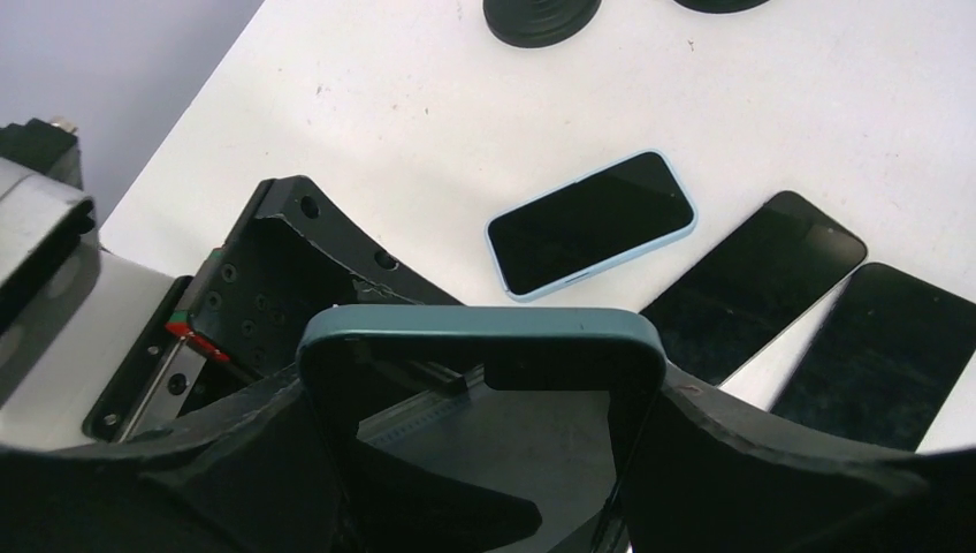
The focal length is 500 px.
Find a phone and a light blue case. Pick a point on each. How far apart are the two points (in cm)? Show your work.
Phone: pixel (618, 213), depth ≈ 37.9 cm
Light blue case: pixel (658, 242), depth ≈ 36.5 cm
Offset in the image plane ≈ 3.5 cm
Depth offset = 37.9 - 36.5 = 1.4 cm
Distance = sqrt(offset in the image plane^2 + depth offset^2) = sqrt(3.5^2 + 1.4^2) = 3.8 cm
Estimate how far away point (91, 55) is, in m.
0.51
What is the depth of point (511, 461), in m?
0.12
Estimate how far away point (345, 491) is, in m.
0.12
